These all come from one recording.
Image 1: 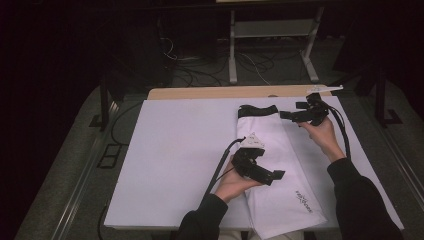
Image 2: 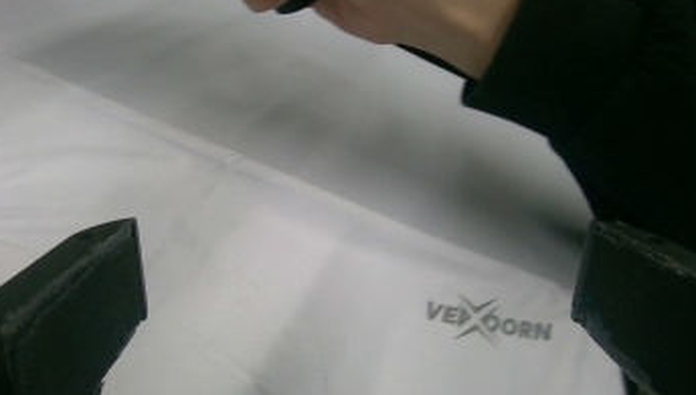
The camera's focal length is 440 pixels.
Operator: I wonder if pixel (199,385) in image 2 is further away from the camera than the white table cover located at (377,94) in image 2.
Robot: No.
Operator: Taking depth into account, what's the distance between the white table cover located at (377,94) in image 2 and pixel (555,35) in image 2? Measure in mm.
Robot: 139 millimeters.
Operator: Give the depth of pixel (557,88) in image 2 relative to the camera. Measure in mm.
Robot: 217 millimeters.
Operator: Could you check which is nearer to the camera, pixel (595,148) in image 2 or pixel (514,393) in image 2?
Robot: Pixel (514,393) in image 2.
